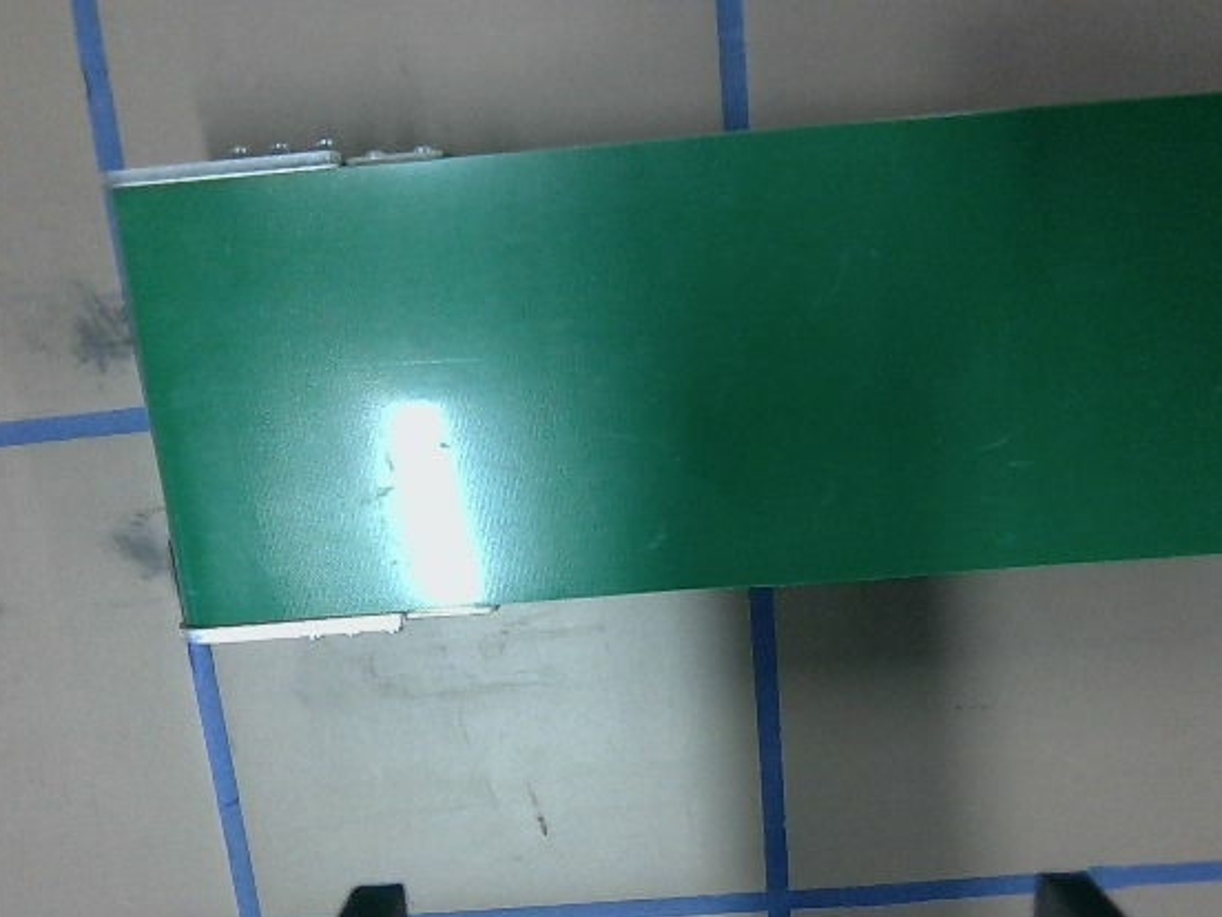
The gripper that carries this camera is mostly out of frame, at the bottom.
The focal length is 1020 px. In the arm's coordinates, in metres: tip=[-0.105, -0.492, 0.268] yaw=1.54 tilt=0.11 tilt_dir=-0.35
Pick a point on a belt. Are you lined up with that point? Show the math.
Belt: at (804, 355)
Going straight down, the gripper lands at: (688, 578)
Offset right in the image: about 0.040 m
Offset up in the image: about 0.076 m
Image right, in the arm's axes = (cos(yaw), sin(yaw)) = (cos(1.54), sin(1.54)) = (0.031, 1.000)
Image up, in the arm's axes = (-sin(yaw), cos(yaw)) = (-1.000, 0.031)
Move = offset right * image right + offset up * image up = 0.040 * (0.031, 1.000) + 0.076 * (-1.000, 0.031) = (-0.075, 0.042) m
New position = tip + move = (-0.105, -0.492) + (-0.075, 0.042) = (-0.180, -0.450) m
Distance to move = sqrt((-0.075)^2 + 0.042^2) = 0.086 m
Lined up (within 0.02 m)? 0.086 >= 0.02, so no
